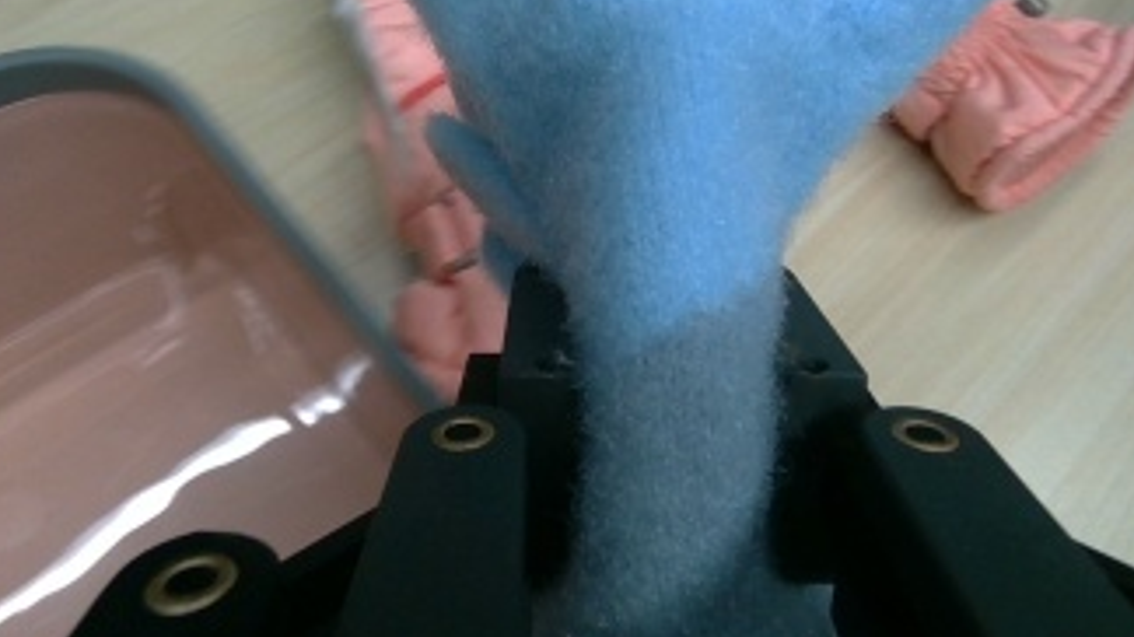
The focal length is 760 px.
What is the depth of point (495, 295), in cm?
21.1
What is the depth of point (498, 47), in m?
0.092
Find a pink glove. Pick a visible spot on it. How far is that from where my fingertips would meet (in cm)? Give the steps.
Where the fingertips would meet: at (646, 316), depth ≈ 11.4 cm
Pink glove: at (1016, 103), depth ≈ 26.6 cm
Forward = object depth − fingertip depth = 26.6 − 11.4 = 15.2 cm
Right of the fingertips ≈ 14.4 cm
Down from the fingertips ≈ -6.5 cm
Distance = √(forward² + right² + down²) = √(15.2² + 14.4² + (-6.5)²) = 21.9 cm
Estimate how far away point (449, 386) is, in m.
0.209
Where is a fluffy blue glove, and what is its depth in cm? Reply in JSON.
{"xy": [680, 29], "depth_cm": 8.5}
